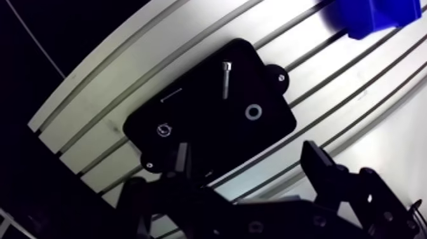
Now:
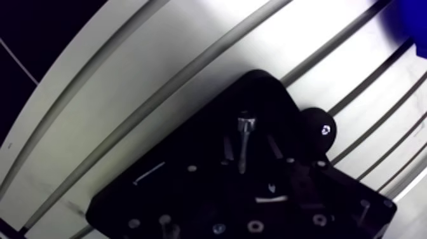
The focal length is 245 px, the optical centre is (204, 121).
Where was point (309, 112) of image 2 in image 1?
[270, 66]
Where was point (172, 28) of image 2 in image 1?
[194, 11]
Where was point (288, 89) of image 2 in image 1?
[257, 51]
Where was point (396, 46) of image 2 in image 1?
[335, 31]
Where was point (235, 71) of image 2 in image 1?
[227, 38]
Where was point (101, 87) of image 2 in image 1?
[150, 40]
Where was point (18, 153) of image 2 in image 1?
[79, 82]
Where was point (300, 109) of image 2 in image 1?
[265, 64]
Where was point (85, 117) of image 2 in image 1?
[136, 58]
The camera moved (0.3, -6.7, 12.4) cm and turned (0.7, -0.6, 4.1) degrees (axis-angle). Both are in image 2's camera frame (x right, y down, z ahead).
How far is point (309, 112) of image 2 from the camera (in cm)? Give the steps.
In image 1: (270, 66)
Lens distortion: too large to triangulate
Depth by eye ≈ 17.7 cm
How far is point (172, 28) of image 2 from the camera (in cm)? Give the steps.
In image 1: (194, 11)
Lens distortion: too large to triangulate
Depth by eye ≈ 14.9 cm
